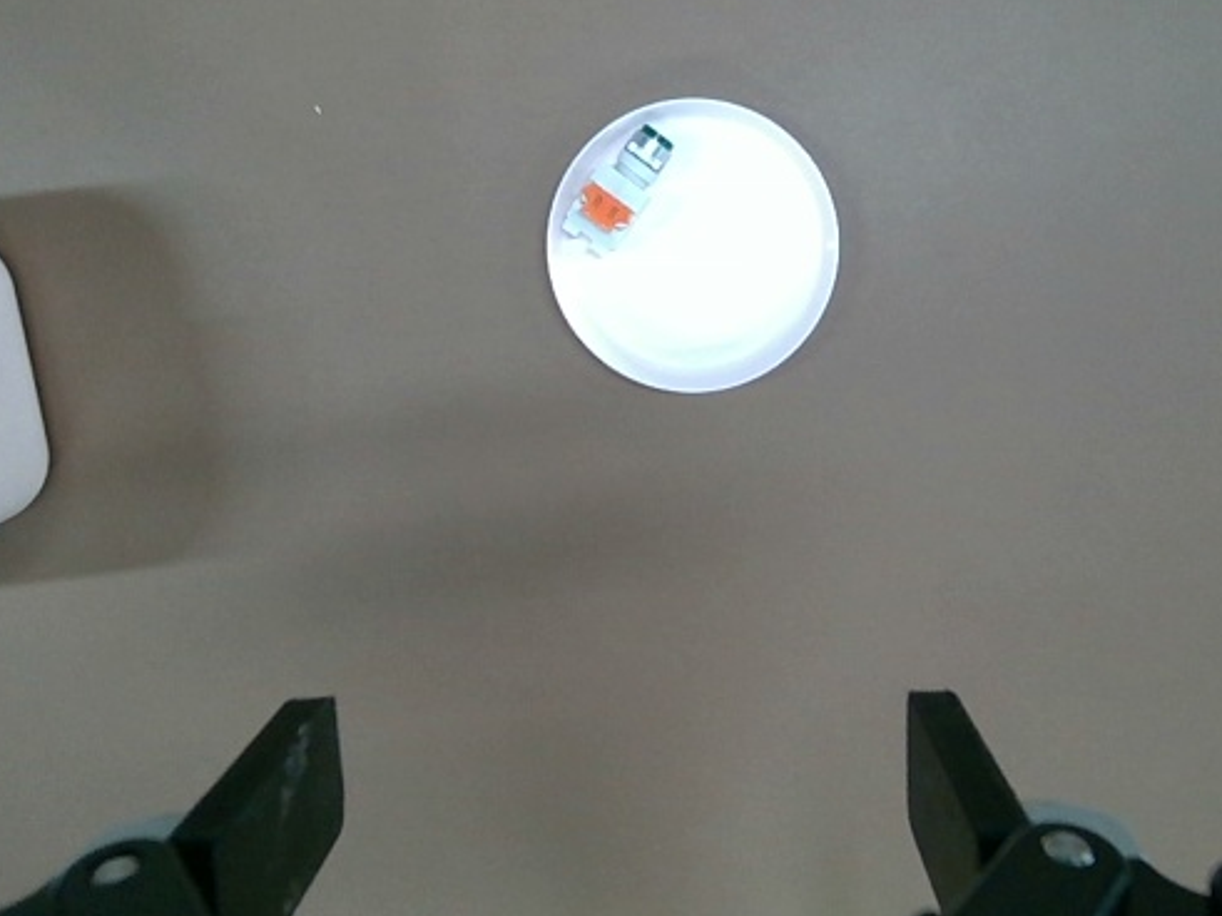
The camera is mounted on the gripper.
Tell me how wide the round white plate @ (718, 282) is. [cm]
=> 18.4 centimetres
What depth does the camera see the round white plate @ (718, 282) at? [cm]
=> 62.7 centimetres
